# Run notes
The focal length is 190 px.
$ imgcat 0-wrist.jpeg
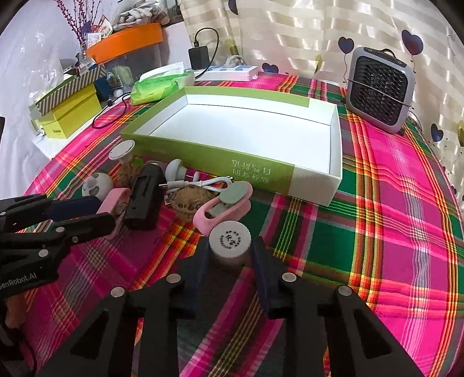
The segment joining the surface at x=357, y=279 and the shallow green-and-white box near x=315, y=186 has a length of 7.9 cm.
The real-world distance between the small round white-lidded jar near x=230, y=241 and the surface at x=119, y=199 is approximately 10.5 cm.
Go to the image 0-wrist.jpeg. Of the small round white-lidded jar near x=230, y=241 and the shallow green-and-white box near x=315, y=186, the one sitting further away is the shallow green-and-white box.
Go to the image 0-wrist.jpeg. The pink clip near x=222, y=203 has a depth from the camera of 13.3 cm.
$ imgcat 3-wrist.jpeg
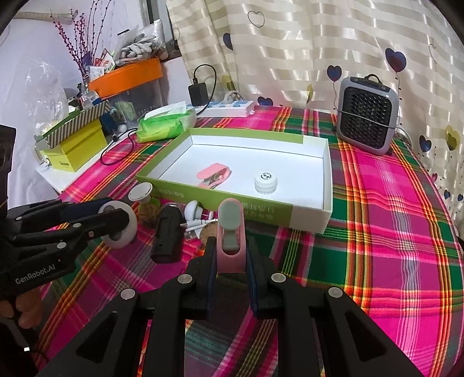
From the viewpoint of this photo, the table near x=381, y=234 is 15.6 cm away.
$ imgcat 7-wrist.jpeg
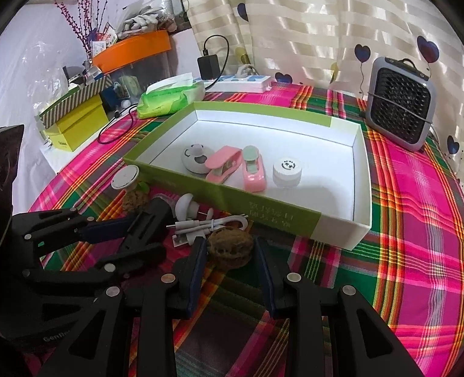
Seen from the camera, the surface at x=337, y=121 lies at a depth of 19.0 cm.
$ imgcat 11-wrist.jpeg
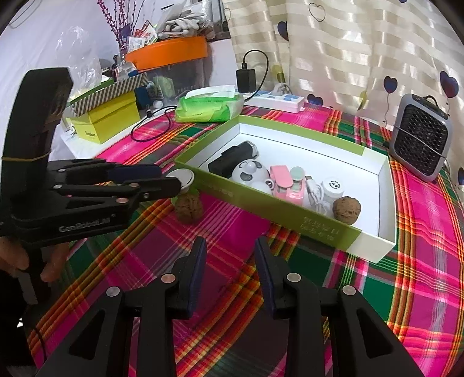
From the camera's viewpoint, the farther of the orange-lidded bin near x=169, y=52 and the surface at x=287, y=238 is the orange-lidded bin near x=169, y=52.
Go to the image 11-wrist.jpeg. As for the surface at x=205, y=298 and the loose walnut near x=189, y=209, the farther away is the loose walnut near x=189, y=209.
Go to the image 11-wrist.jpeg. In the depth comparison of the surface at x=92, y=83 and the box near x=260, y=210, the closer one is the box near x=260, y=210.
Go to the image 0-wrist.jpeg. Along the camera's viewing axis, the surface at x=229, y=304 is 10.4 cm out.
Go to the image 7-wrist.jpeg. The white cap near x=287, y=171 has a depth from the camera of 16.0 cm.
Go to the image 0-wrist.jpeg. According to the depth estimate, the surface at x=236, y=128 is 23.3 cm from the camera.
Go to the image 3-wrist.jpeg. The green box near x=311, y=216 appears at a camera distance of 16.2 cm.
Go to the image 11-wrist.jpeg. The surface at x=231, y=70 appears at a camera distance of 53.4 cm.
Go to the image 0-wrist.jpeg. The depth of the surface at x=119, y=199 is 14.3 cm.
